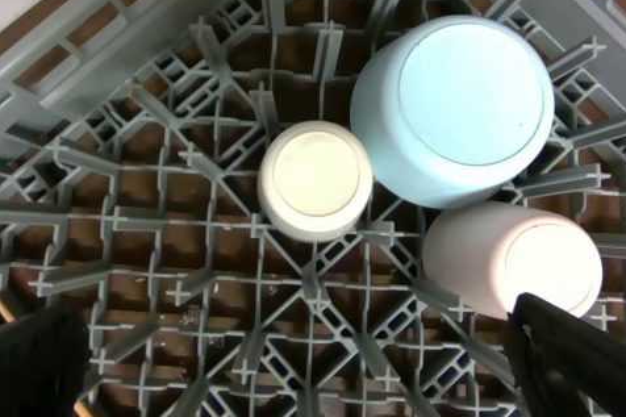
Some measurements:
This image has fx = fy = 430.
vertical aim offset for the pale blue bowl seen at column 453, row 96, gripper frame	up: 1.5 cm
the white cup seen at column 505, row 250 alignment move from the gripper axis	right: 11.1 cm; down: 5.4 cm
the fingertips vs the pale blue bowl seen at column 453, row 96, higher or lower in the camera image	lower
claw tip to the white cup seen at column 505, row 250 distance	16.8 cm
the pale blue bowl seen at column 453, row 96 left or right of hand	right
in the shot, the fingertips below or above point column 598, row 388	above
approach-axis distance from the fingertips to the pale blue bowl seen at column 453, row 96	15.9 cm
